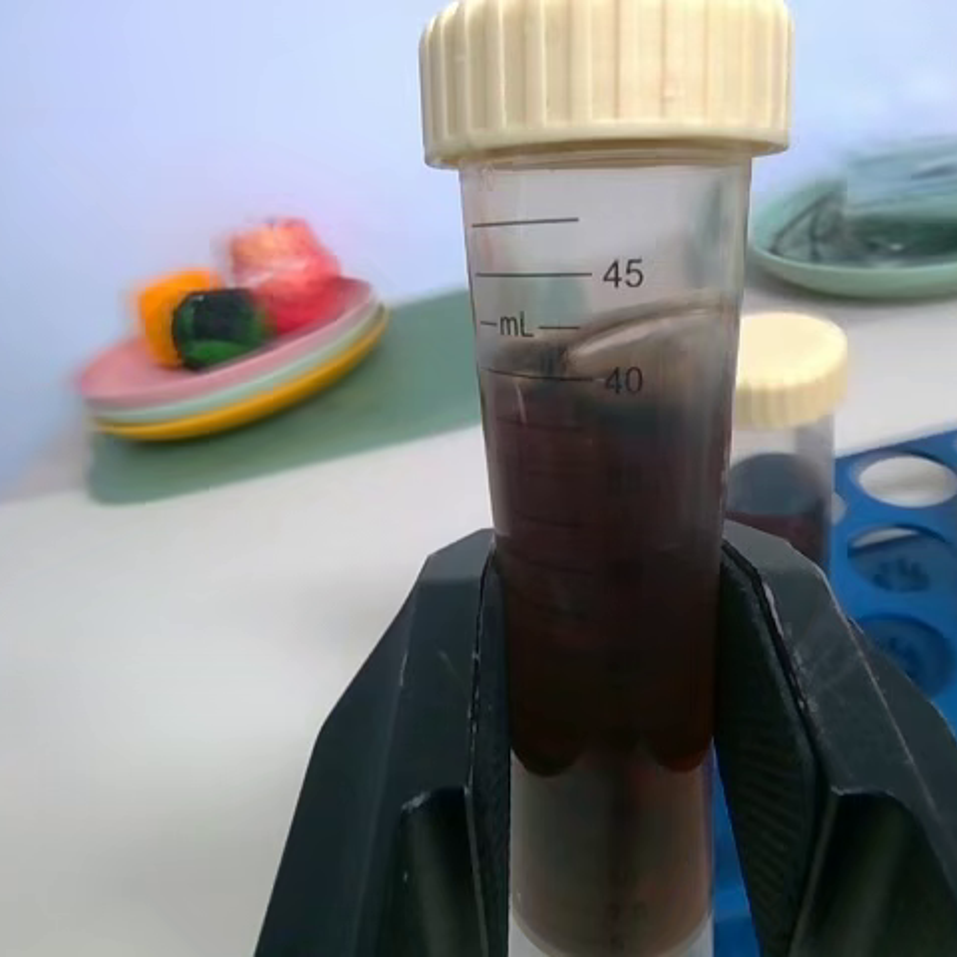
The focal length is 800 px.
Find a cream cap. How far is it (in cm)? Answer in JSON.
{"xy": [521, 74], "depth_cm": 6.2}
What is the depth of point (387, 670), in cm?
6.8
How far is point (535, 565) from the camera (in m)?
0.078
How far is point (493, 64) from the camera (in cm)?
6.2
